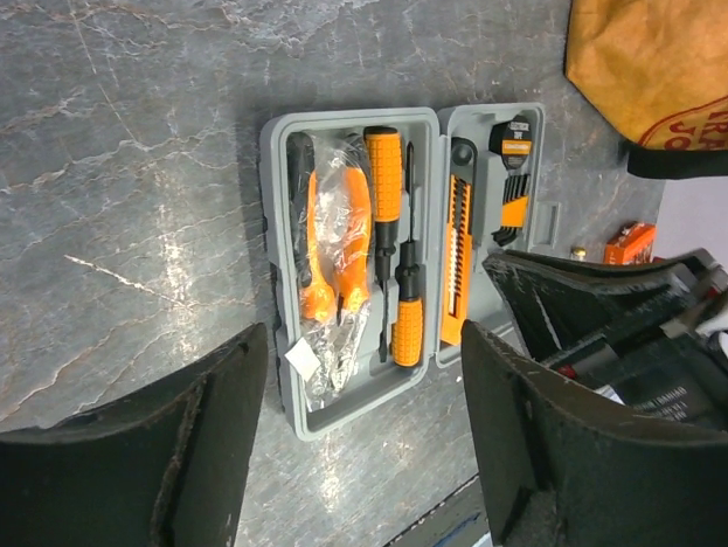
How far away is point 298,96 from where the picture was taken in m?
0.248

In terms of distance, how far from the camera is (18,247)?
7.32 inches

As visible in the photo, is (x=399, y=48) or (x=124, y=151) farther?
(x=399, y=48)

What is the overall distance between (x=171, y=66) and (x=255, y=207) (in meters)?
0.078

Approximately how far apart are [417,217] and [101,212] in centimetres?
18.6

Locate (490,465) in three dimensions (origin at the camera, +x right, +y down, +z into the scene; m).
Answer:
(0.031, 0.047, 0.112)

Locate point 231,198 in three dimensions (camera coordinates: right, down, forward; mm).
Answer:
(-69, -39, 239)

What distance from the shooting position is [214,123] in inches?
8.77

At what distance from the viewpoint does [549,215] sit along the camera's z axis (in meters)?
0.396

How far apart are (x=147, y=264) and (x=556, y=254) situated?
421mm

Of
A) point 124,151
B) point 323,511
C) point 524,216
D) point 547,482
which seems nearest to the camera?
point 547,482

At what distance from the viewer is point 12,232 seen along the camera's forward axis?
18.4 cm

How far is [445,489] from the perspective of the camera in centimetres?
48.4

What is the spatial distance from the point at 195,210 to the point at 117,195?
0.036m

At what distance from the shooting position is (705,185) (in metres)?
0.651

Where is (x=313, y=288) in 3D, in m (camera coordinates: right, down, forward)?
(-0.028, 0.008, 0.258)

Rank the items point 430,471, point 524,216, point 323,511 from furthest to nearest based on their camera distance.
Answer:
point 430,471
point 524,216
point 323,511

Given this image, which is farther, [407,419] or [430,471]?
[430,471]

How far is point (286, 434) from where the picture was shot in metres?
0.312

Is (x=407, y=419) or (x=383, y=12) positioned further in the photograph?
(x=407, y=419)

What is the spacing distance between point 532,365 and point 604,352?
0.168 meters

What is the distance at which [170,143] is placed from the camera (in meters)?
0.212

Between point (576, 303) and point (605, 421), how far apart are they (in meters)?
0.214
